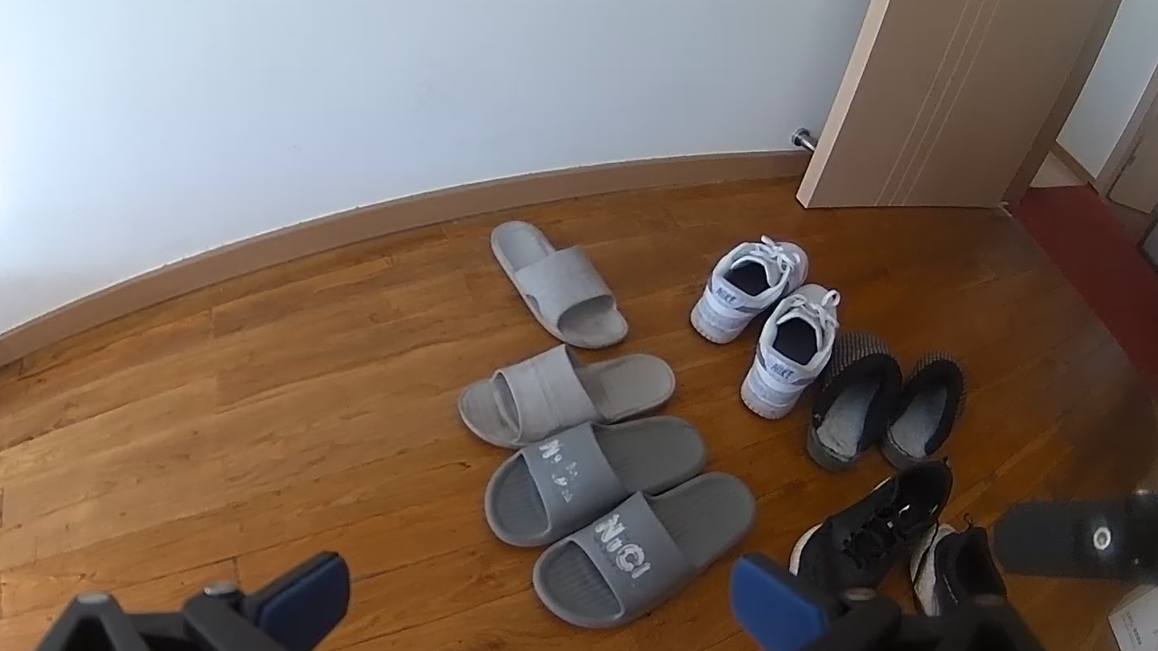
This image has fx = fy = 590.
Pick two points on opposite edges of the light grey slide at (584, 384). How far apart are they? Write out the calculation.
Actual size ≈ 25.4 cm
Edge pixels: (461, 417), (666, 363)
Size in the image = √((666 - 461)² + (417 - 363)²) = 212 px
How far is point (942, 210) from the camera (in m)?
1.049
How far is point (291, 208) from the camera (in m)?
0.732
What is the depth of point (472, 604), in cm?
54.7
